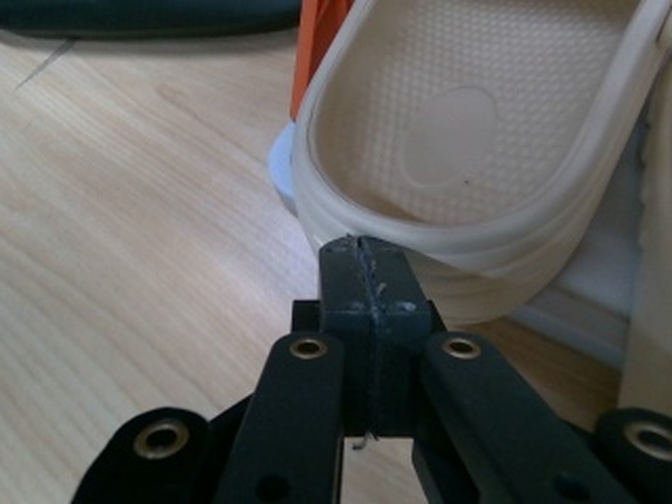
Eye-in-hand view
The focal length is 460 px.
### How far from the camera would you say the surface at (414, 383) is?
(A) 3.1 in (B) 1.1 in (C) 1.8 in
(A)

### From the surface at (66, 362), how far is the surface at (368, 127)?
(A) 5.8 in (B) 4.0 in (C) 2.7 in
(A)

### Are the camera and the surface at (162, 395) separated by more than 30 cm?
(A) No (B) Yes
(A)

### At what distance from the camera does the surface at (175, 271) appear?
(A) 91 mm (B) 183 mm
(B)

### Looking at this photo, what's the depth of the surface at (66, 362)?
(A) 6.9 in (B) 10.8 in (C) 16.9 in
(A)

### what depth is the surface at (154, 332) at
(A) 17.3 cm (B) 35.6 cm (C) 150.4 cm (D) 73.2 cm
(A)

